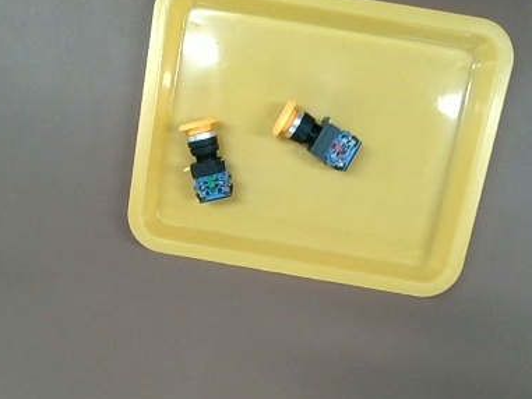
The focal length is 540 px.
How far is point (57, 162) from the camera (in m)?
0.558
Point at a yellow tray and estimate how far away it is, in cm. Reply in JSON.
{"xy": [412, 78], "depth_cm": 52.4}
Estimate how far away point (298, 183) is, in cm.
54.9
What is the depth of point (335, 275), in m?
0.541
